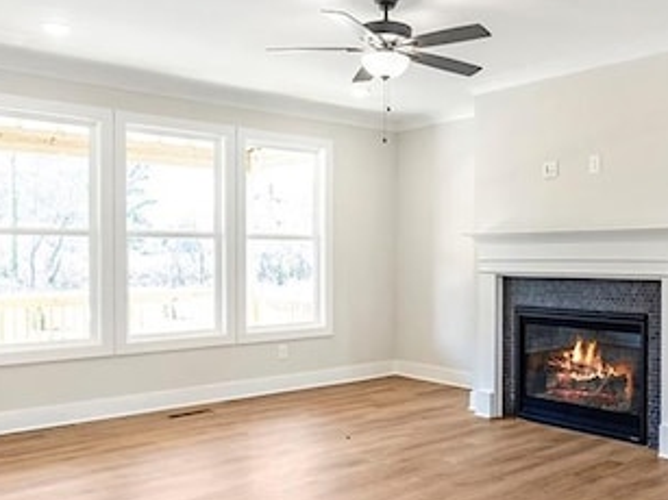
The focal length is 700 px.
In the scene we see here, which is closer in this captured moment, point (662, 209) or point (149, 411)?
point (662, 209)

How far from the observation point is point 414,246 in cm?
711

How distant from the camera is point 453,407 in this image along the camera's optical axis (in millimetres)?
5650

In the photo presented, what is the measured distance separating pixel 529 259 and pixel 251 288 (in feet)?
8.49

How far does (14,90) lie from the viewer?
17.1 feet

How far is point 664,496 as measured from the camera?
3.45m

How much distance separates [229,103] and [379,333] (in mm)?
2730

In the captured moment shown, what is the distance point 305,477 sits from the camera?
156 inches

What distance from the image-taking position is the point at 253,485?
3.83 meters

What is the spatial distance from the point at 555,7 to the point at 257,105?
3102 millimetres

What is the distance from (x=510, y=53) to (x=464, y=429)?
2682mm

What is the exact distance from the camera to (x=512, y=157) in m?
5.36

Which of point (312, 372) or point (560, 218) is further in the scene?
point (312, 372)

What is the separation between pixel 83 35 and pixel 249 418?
2932 mm

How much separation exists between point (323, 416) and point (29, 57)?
3353mm

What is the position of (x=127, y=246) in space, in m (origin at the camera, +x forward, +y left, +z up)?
(5.69, 1.60, 0.02)

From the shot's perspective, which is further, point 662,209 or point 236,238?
point 236,238

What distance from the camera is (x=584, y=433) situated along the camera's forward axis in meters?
4.75

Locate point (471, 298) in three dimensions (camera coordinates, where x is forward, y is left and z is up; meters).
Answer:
(6.45, -1.30, -0.46)

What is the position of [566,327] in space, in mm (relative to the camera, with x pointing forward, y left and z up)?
(4998, -1728, -571)

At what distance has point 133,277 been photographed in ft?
18.9

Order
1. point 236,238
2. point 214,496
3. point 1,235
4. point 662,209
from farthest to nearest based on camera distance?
point 236,238 > point 1,235 > point 662,209 > point 214,496

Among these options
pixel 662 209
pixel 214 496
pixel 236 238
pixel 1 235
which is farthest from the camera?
pixel 236 238
